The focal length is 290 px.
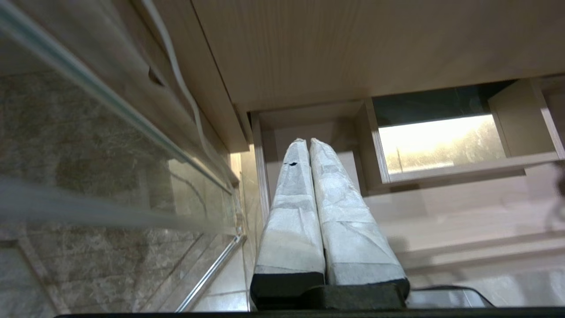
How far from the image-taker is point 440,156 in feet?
2.477
